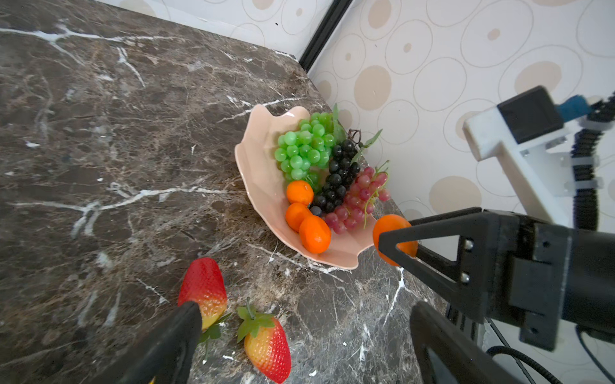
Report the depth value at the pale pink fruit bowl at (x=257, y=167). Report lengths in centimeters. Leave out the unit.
30.1

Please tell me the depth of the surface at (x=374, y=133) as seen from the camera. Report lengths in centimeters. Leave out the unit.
60.9

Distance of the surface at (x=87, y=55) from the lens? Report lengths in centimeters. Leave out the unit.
26.9

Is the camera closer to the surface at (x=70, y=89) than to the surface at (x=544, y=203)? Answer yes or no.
No

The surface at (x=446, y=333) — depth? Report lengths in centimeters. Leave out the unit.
7.3

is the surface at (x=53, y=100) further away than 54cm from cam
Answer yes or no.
No

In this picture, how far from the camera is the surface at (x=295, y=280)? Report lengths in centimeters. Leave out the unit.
28.2

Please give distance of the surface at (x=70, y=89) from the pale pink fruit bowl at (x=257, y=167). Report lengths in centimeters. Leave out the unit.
21.7

